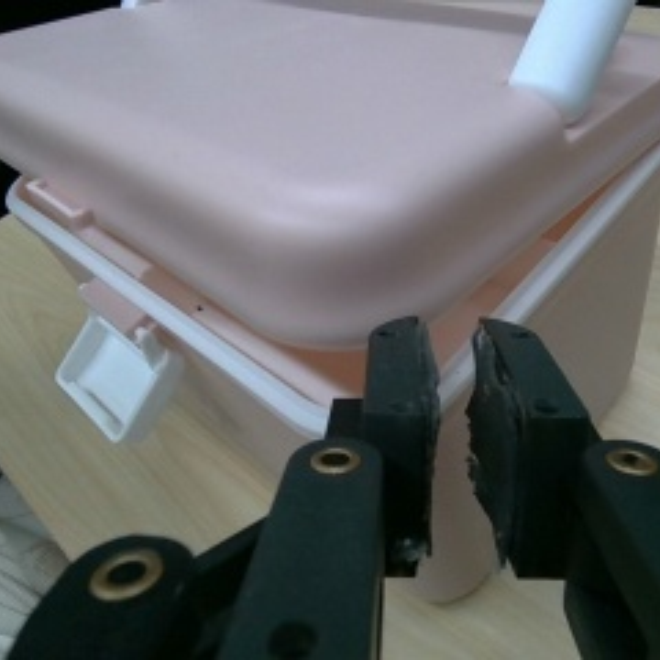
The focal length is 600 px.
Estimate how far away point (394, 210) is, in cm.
9.2
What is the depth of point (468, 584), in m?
0.210
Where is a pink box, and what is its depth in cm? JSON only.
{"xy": [295, 182], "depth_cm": 9.5}
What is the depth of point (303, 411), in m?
0.119
